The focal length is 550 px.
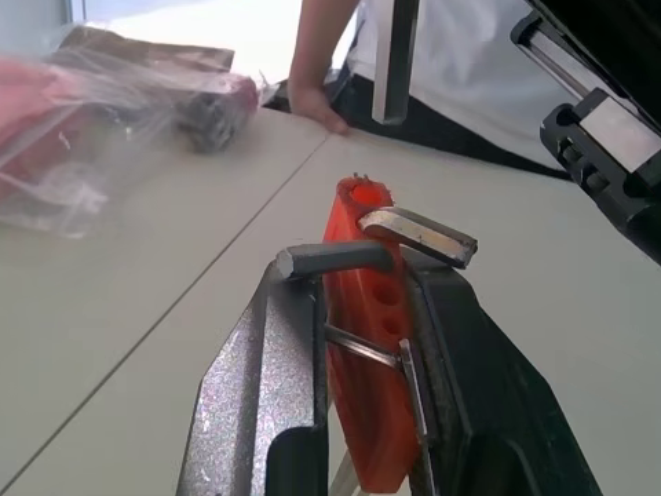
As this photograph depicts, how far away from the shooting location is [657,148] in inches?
3.75

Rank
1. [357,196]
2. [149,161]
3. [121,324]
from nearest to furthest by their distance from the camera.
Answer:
[357,196] < [121,324] < [149,161]

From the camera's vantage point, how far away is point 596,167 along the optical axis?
106mm

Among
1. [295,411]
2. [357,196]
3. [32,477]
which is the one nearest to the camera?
[295,411]

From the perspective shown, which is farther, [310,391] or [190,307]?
[190,307]

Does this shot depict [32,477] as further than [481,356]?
Yes

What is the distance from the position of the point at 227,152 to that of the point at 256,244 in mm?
173

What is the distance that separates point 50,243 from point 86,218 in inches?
1.45

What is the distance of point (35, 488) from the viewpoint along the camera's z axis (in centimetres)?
22.9

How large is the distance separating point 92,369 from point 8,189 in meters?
0.15

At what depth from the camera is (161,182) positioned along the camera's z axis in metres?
0.48

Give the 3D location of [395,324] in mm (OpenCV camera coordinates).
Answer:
(10, 11, 82)

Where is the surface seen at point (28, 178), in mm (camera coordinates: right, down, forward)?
(-213, -49, 369)

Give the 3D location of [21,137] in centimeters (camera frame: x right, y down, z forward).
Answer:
(-23.0, -8.2, 38.8)

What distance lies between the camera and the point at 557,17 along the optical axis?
0.07 m

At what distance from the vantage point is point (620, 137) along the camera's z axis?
10.2 cm

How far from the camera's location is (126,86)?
0.50m

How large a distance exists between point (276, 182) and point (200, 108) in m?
0.10

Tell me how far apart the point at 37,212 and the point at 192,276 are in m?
0.11

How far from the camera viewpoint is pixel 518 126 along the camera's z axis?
63.6cm

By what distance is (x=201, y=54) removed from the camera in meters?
0.63

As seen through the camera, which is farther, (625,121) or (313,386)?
(625,121)
